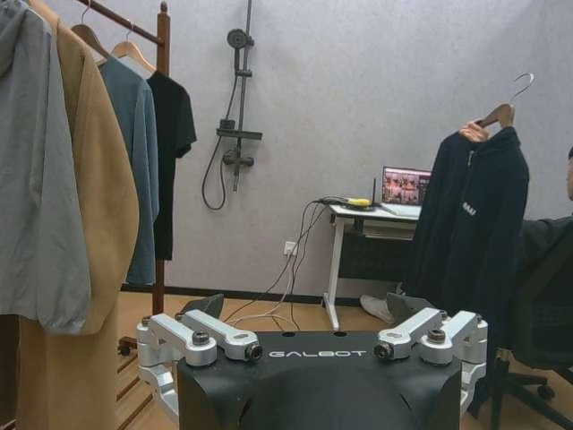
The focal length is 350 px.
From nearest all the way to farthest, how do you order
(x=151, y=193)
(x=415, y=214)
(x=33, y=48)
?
(x=33, y=48) → (x=151, y=193) → (x=415, y=214)

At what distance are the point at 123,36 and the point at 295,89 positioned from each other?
1.044 metres

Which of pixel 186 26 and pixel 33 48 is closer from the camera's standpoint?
pixel 33 48

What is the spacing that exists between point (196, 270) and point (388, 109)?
1625 millimetres

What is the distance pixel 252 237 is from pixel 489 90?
180.3 cm

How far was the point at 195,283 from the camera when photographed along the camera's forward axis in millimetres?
2363

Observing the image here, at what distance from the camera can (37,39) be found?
65.9cm

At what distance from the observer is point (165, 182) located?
1.225 meters

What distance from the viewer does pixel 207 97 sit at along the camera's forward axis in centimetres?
215.2

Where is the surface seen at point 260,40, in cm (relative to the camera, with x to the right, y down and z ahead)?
(-16.4, -107.6, 211.2)

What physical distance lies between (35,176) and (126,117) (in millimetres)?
321

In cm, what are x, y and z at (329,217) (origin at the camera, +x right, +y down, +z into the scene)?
(27.5, -1.6, 232.6)

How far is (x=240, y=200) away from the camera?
2.280 m

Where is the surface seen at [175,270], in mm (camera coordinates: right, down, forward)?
(-745, 341, 2339)

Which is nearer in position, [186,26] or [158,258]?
[158,258]

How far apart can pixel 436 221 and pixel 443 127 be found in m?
1.411

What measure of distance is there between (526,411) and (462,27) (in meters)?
2.131

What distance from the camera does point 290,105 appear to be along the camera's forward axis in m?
2.191

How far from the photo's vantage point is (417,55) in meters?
2.182

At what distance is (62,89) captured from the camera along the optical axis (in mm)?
697

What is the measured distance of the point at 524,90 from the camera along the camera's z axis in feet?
7.089

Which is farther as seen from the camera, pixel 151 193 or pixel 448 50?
pixel 448 50

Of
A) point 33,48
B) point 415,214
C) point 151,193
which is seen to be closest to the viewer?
point 33,48
